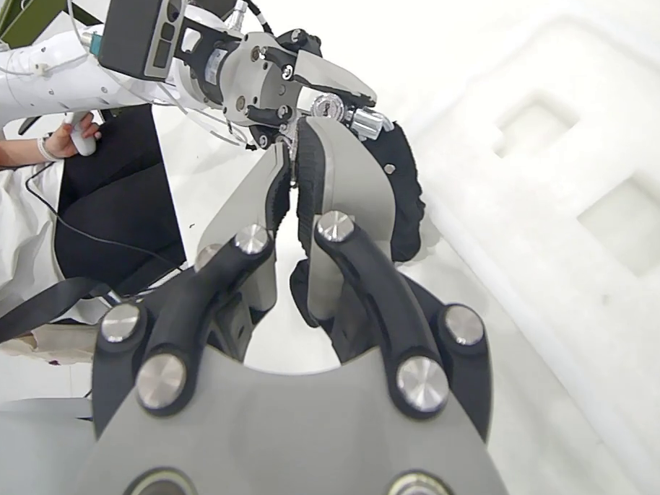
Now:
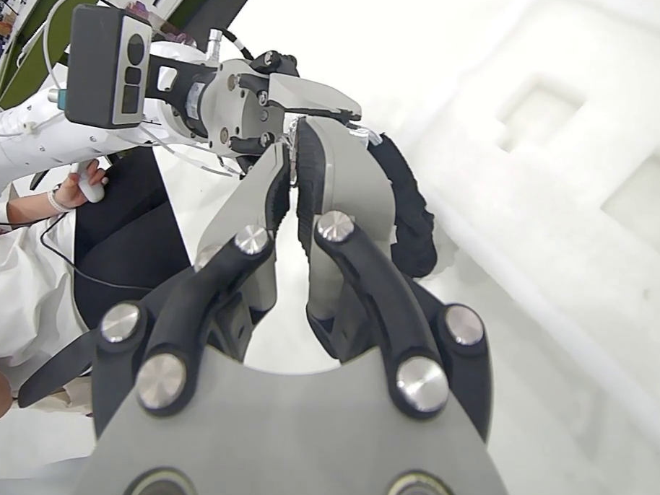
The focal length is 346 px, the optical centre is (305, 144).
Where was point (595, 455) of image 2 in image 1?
[540, 439]
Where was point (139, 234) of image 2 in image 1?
[126, 192]
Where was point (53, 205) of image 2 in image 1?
[42, 152]
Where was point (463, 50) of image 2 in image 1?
[473, 58]
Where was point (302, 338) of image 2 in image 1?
[281, 306]
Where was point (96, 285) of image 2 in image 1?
[78, 236]
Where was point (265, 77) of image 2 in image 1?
[291, 53]
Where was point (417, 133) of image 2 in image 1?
[420, 127]
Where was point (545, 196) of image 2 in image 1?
[529, 201]
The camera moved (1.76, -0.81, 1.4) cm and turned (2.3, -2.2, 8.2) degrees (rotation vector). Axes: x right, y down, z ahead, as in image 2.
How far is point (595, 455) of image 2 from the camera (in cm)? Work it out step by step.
Match in image 1: (540, 439)
Lens distortion: too large to triangulate
Depth by eye ≈ 19.0 cm
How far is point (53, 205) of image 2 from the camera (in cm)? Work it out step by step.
Match in image 1: (42, 152)
Lens distortion: small
Without the rotation = (42, 152) rotated by (-2.3, 2.2, -8.2) degrees = (66, 201)
Disparity in x = 66 - 53 = 13 px
Pixels from centre = 66 - 305 = -239 px
Depth = (focal length × move right - pixels from centre × move ahead) / disparity = (346 × 1.76 - (-239) × 1.4) / 13 = (608.96 - (-334.6)) / 13 = 943.56 / 13 = 72.6 cm
